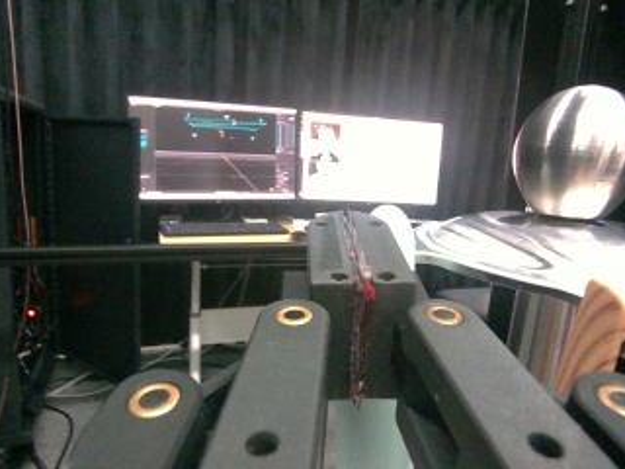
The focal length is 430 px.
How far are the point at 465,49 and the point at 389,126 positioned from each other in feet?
2.960

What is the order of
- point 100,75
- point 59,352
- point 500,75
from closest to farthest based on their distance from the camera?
point 100,75
point 59,352
point 500,75

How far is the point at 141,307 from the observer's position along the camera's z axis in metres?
1.987

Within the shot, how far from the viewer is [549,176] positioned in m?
0.113

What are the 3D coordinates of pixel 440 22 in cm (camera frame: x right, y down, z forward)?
(65.3, -108.4, 217.0)

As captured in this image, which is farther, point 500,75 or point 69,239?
point 500,75

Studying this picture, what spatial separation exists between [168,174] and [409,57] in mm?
1377

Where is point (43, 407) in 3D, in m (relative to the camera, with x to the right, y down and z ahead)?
(-1.057, 0.680, 1.634)

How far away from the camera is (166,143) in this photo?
1459 millimetres

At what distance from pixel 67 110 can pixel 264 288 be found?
1.130 m

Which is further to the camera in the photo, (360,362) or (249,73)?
(249,73)

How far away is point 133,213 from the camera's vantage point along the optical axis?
57.76 inches

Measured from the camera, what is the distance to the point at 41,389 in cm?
161.9

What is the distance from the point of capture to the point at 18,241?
1.267 m

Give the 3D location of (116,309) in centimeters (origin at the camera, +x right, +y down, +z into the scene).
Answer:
(-75.1, 28.7, 160.4)

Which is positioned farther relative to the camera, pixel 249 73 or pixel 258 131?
pixel 249 73

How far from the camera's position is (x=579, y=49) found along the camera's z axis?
51.08 inches

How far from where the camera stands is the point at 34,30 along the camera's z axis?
1597 millimetres

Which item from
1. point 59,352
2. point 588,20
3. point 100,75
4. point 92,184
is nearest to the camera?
point 588,20

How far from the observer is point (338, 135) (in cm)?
166.3

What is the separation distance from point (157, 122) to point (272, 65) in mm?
710

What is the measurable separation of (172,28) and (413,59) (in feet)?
3.824

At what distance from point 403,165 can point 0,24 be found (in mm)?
1628
